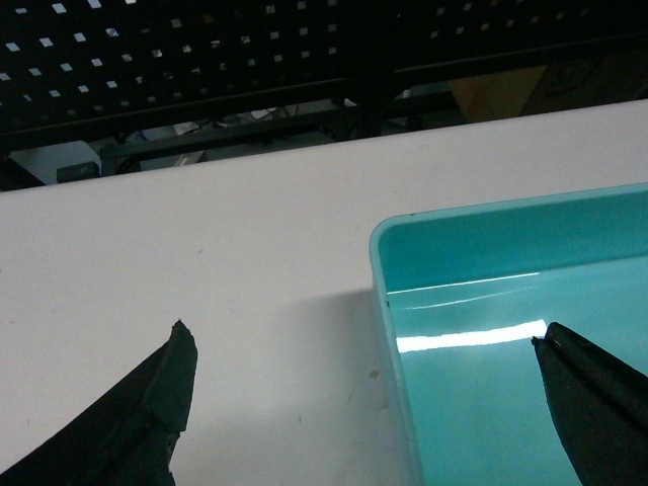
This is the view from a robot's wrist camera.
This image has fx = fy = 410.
camera depth of the point at [585, 36]	617 mm
more distant: the point at [146, 31] or the point at [218, 231]	the point at [146, 31]
3D distance between the point at [482, 220] and the point at [616, 313]	150 mm
